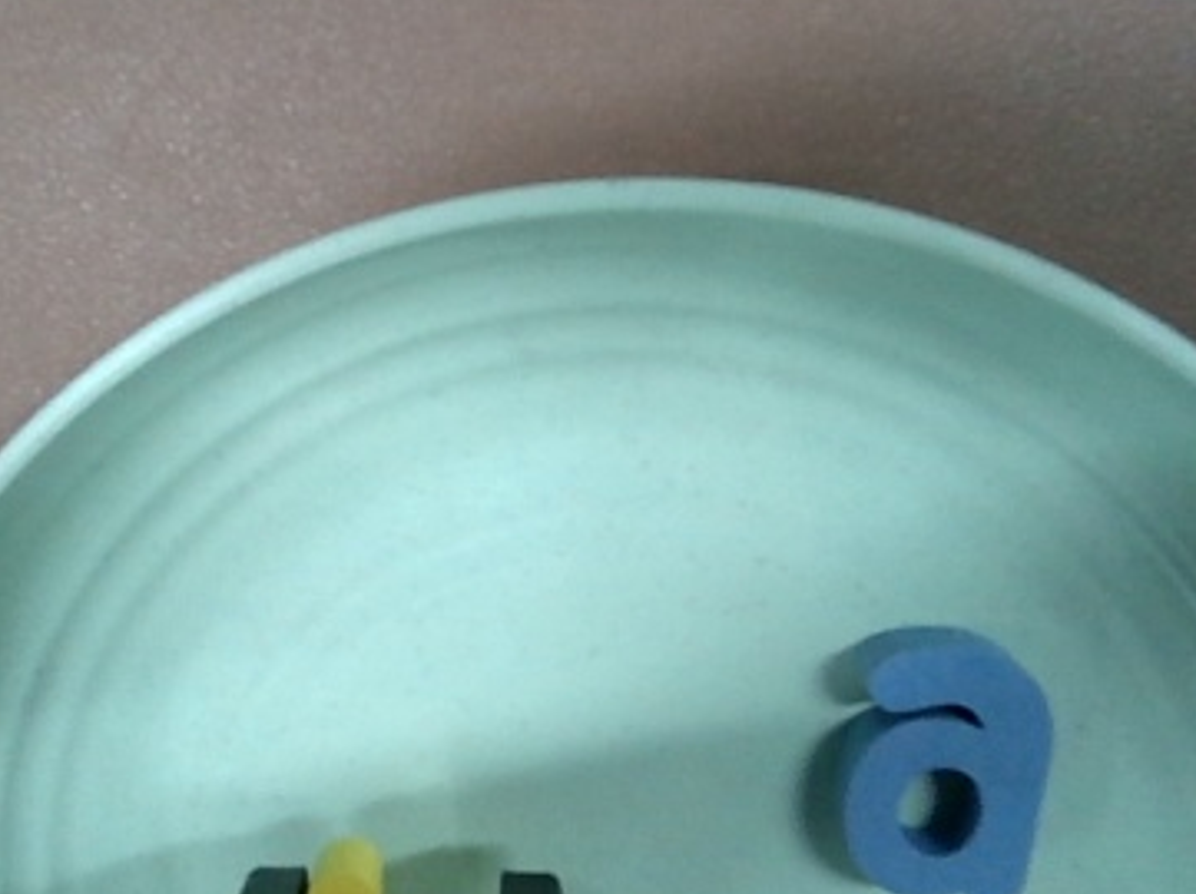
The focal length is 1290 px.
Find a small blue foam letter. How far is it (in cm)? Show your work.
Pixel: (945, 766)
Edge pixels: (845, 751), (1045, 779)
Size in pixels = √((1045 - 845)² + (779 - 751)²) = 202 px
True size ≈ 2.4 cm
Distance = focal length · true size / size in pixels = 1290 · 2.4 / 202 = 15.3 cm
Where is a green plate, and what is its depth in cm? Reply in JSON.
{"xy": [465, 544], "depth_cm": 16.3}
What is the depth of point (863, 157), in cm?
15.3
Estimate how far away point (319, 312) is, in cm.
14.4
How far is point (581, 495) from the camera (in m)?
0.161
